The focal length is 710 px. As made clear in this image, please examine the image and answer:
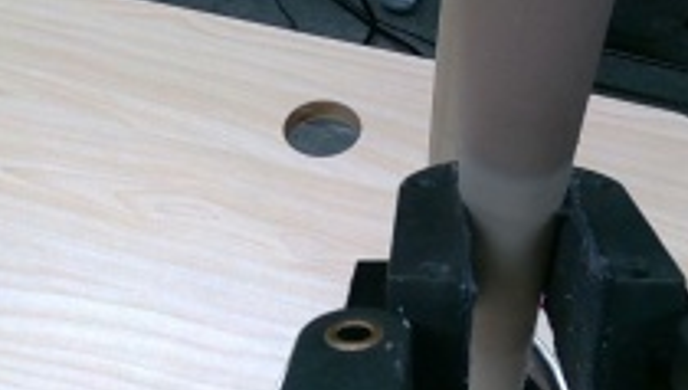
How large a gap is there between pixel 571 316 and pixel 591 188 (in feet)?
0.059

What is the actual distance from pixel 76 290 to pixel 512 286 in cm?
34.7

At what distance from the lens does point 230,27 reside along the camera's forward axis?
523mm

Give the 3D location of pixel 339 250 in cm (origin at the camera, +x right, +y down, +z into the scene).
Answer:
(-0.1, 3.1, 40.5)

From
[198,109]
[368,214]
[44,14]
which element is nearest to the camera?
[368,214]

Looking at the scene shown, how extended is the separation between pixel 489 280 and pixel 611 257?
0.072 ft

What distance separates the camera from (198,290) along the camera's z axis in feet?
1.295

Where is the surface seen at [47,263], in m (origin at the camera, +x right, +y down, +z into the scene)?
(-0.157, 0.037, 0.409)

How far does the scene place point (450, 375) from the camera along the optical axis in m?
0.077

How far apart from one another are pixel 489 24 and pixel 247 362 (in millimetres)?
323

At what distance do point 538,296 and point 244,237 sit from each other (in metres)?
0.325

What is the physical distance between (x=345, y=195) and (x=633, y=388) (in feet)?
1.163

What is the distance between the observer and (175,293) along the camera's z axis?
0.394 m

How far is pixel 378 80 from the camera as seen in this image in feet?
1.591

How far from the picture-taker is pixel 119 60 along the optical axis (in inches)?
19.87

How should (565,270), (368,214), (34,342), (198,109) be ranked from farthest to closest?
(198,109), (368,214), (34,342), (565,270)

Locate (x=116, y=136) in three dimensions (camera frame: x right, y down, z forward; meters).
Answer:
(-0.138, -0.037, 0.464)

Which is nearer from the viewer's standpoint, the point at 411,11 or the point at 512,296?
the point at 512,296

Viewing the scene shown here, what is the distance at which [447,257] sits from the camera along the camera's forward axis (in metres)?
0.078

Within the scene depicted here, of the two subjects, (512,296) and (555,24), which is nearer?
(555,24)

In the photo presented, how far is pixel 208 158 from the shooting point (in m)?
0.450

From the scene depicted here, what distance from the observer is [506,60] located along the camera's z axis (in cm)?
6.9
